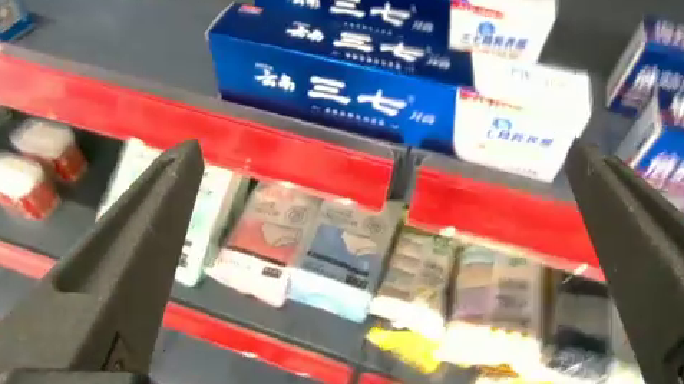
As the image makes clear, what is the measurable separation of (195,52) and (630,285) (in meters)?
0.33

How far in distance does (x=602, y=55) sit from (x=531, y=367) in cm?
35.2

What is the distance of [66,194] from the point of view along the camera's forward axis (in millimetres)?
758

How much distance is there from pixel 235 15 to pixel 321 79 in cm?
7.0

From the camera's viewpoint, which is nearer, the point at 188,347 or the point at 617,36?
the point at 617,36

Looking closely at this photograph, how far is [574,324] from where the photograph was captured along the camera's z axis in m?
0.56

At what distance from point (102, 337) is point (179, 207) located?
0.04m

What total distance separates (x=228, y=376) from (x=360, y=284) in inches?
18.37

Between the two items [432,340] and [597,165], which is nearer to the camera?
[597,165]

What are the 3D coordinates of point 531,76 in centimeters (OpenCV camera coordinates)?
(10.2, -6.2, 25.4)

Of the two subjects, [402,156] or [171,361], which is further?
[171,361]

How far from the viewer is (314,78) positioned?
0.27m

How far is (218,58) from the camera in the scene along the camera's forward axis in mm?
284

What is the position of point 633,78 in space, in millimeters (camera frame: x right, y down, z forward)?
(191, -75, 308)

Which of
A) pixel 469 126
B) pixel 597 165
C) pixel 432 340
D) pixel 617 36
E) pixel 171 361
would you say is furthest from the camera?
pixel 171 361

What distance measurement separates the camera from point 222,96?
306 mm

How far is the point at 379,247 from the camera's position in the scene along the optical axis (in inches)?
26.31

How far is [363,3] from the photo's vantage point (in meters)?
0.34

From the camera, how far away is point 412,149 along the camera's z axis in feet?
0.93

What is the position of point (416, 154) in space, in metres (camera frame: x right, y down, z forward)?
(0.044, -0.022, 0.281)

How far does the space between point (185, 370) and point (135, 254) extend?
971 mm

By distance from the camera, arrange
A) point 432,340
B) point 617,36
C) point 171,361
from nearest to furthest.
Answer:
point 617,36 → point 432,340 → point 171,361

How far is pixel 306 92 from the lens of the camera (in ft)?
0.92
